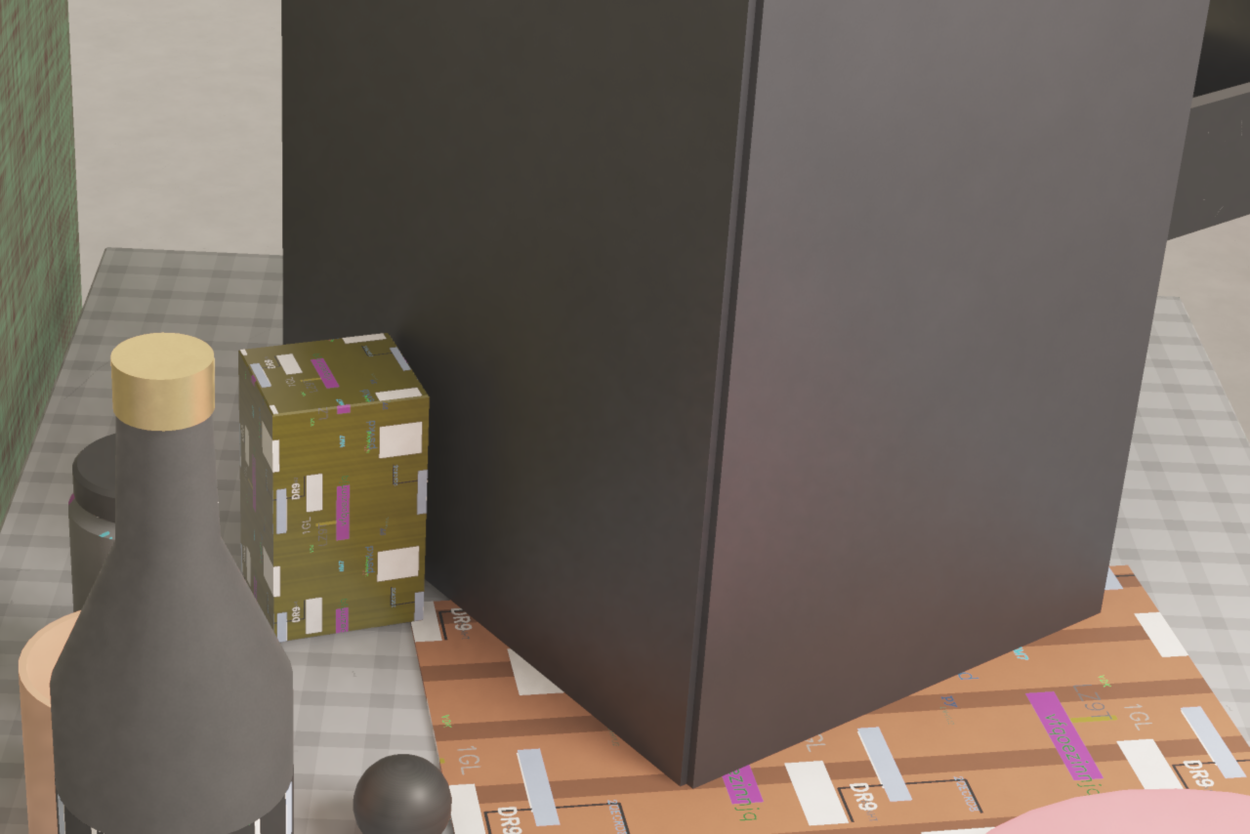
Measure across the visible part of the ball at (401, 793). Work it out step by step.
True span: about 3.8 cm
Opposite edges: (354, 793), (450, 793)
Apparent span = 450 - 354 = 96 px
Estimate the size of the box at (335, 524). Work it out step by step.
True span: about 13.3 cm
Opposite edges: (333, 339), (337, 632)
Apparent span = sqrt((337 - 333)^2 + (632 - 339)^2) = 293 px
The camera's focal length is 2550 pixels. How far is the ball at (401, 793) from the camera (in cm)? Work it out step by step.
Distance = focal length * true span / apparent span = 2550 * 3.8 / 96 = 100.9 cm
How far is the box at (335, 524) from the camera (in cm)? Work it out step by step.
Distance = focal length * true span / apparent span = 2550 * 13.3 / 293 = 115.8 cm
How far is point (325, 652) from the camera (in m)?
1.154
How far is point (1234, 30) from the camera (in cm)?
127.5
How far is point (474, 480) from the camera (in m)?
1.149
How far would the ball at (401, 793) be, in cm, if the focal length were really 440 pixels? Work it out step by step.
Distance = focal length * true span / apparent span = 440 * 3.8 / 96 = 17.4 cm
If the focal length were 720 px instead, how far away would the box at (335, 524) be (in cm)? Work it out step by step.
Distance = focal length * true span / apparent span = 720 * 13.3 / 293 = 32.7 cm
